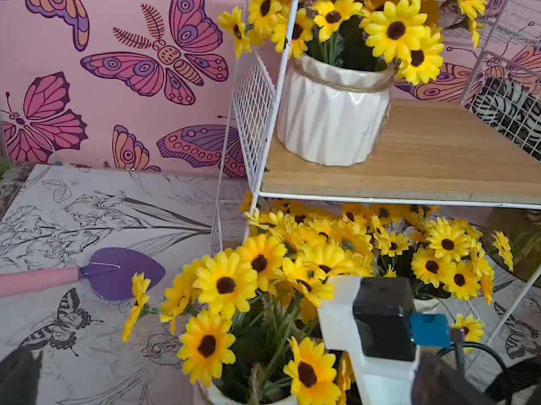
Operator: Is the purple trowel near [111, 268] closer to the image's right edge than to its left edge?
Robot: no
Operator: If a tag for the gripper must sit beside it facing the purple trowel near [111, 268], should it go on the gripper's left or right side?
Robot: left
